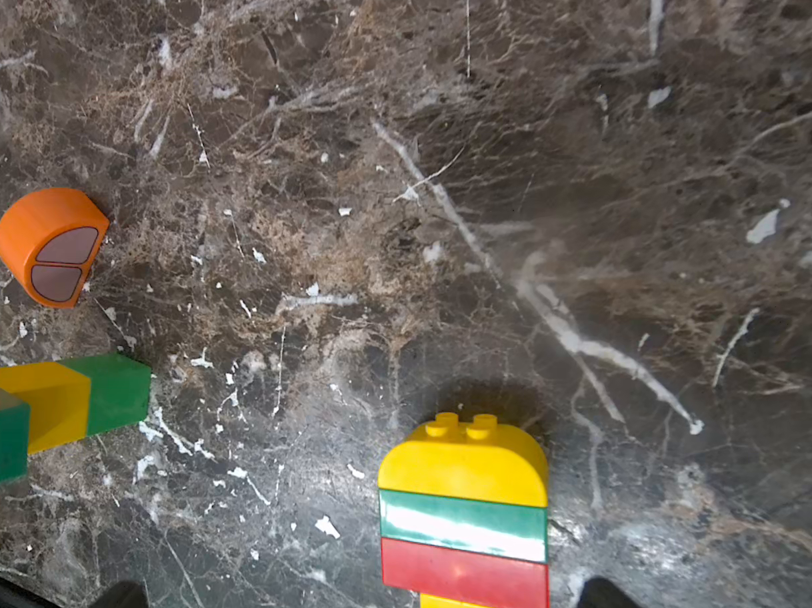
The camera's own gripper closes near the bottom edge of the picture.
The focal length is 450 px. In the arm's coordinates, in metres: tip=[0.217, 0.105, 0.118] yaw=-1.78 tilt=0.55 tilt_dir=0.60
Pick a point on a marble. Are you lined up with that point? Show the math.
Marble: pixel (606, 197)
Spot straight below the gripper: (451, 476)
Error right in the image ≈ 0.049 m
Error up in the image ≈ 0.098 m
Image right, in the arm's axes = (cos(yaw), sin(yaw)) = (cos(-1.78), sin(-1.78)) = (-0.208, -0.978)
Image up, in the arm's axes = (-sin(yaw), cos(yaw)) = (0.978, -0.208)
Move = error right × image right + error up × image up = 0.049 × (-0.208, -0.978) + 0.098 × (0.978, -0.208) = (0.086, -0.068) m
Target = tip + move = (0.217, 0.105) + (0.086, -0.068) = (0.303, 0.037) m
Length of the move = √(0.086² + (-0.068)²) = 0.110 m
Lined up (within 0.02 m)? 0.110 ≥ 0.02, so no
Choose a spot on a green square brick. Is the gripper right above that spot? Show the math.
Green square brick: pixel (121, 377)
Spot straight below the gripper: (451, 476)
Error right in the image ≈ -0.192 m
Error up in the image ≈ 0.020 m
Image right, in the arm's axes = (cos(yaw), sin(yaw)) = (cos(-1.78), sin(-1.78)) = (-0.208, -0.978)
Image up, in the arm's axes = (-sin(yaw), cos(yaw)) = (0.978, -0.208)
Move = error right × image right + error up × image up = -0.192 × (-0.208, -0.978) + 0.020 × (0.978, -0.208) = (0.059, 0.184) m
Target = tip + move = (0.217, 0.105) + (0.059, 0.184) = (0.276, 0.289) m
Length of the move = √(0.059² + 0.184²) = 0.193 m
Lined up (within 0.02 m)? 0.193 ≥ 0.02, so no
